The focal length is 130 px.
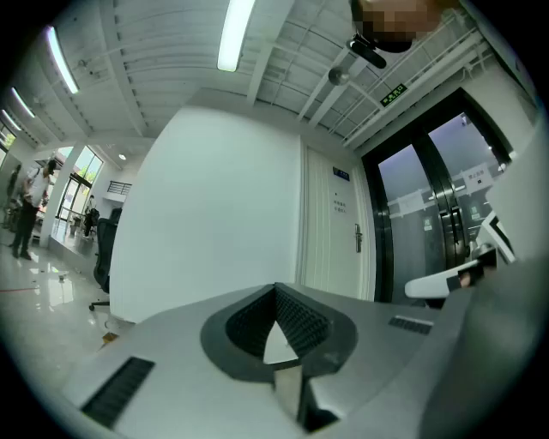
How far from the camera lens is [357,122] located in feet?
4.833

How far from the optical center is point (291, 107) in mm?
1411

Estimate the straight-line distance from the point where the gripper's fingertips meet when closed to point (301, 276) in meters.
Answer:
1.066

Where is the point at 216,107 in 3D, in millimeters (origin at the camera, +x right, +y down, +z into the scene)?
(-671, -1285, 1131)

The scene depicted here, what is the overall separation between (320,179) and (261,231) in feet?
3.071

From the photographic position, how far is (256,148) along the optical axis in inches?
46.38

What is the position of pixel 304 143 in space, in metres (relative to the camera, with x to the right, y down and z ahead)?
(0.367, -0.941, 1.445)

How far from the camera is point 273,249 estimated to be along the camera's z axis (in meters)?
1.015

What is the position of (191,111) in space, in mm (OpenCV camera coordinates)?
(-917, -1196, 1023)

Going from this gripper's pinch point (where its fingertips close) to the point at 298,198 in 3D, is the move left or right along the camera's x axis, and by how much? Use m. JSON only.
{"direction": "right", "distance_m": 0.216}

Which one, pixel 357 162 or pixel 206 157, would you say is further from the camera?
pixel 357 162

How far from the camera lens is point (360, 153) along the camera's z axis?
75.38 inches

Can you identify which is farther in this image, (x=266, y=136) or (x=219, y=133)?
(x=266, y=136)

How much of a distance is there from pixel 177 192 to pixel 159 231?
0.326 m

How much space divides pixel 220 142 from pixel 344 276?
187.9 cm

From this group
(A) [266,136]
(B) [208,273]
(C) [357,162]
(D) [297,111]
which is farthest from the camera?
(C) [357,162]

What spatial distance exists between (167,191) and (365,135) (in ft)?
8.672

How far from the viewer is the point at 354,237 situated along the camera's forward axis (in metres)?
1.439

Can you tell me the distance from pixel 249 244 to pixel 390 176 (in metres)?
2.249

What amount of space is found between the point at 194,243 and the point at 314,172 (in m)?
1.377

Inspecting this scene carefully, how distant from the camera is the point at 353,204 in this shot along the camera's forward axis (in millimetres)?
1562

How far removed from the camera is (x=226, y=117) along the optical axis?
3.759 ft

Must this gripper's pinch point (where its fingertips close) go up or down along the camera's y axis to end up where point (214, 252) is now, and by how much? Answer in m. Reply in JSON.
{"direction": "down", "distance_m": 0.182}

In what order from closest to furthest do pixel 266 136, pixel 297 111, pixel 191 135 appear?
1. pixel 191 135
2. pixel 266 136
3. pixel 297 111

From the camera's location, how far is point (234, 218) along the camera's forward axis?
37.93 inches

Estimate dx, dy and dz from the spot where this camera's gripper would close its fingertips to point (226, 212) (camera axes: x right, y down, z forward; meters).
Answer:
(-0.377, -0.109, 0.842)

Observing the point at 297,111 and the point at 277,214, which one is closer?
the point at 277,214
